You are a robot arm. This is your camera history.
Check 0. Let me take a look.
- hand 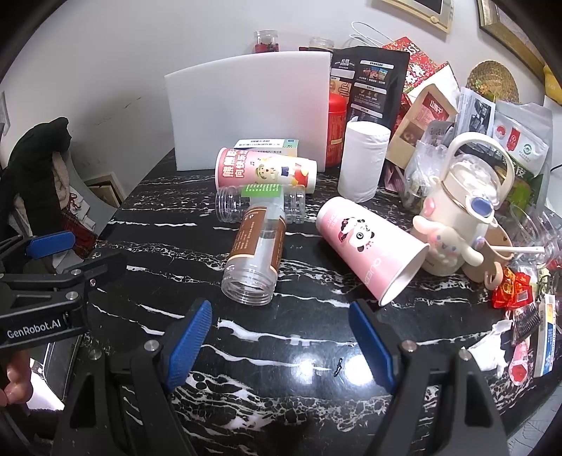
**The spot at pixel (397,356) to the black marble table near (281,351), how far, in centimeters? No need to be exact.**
17

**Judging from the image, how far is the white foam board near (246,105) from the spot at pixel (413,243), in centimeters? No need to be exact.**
37

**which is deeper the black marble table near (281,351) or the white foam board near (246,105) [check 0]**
white foam board

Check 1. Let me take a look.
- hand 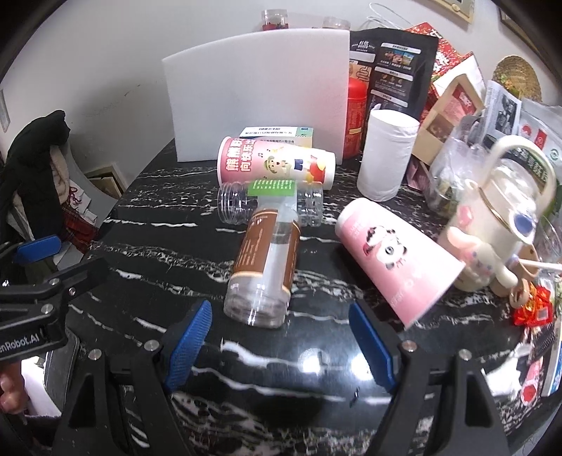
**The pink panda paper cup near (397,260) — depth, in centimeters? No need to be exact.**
17

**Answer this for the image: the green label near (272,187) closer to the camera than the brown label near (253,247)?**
no

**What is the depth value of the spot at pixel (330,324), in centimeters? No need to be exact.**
21

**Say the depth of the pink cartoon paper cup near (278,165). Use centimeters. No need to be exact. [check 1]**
29

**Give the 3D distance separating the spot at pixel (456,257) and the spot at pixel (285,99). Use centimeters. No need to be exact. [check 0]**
37

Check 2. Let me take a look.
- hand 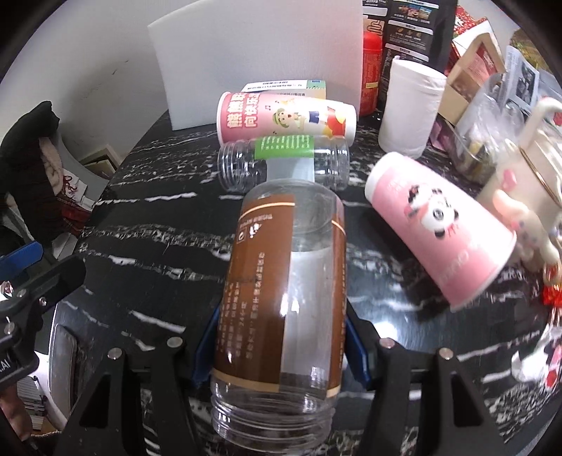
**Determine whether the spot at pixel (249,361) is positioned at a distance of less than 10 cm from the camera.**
yes

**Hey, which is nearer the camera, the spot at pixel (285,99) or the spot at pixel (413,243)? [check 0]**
spot at pixel (413,243)

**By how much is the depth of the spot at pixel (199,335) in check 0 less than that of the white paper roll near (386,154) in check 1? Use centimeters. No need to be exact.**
16

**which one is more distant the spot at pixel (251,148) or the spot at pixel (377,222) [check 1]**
spot at pixel (251,148)

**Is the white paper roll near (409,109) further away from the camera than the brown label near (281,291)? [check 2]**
yes

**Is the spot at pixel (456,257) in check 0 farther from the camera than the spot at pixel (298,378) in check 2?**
yes

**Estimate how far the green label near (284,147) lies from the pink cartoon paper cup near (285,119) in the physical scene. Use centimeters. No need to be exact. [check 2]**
6

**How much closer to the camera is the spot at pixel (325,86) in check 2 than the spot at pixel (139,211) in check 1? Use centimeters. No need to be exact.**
9

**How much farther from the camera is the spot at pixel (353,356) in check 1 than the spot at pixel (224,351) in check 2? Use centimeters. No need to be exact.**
11

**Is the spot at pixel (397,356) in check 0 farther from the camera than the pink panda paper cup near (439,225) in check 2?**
no

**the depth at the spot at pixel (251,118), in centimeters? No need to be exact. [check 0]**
37

